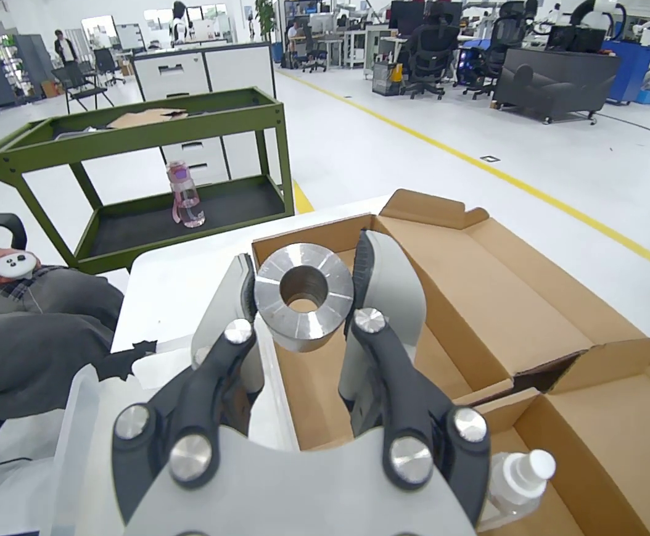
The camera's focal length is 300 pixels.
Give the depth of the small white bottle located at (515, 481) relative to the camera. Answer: 0.18 m
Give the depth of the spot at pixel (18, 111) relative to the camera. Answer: 4.49 m
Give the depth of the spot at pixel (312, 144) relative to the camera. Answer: 2.68 m
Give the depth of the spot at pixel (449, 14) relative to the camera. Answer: 3.11 m
